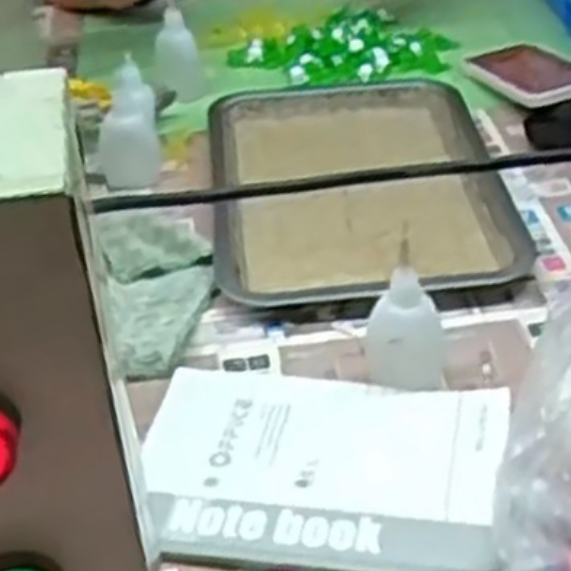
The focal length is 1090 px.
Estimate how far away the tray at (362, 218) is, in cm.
84.6
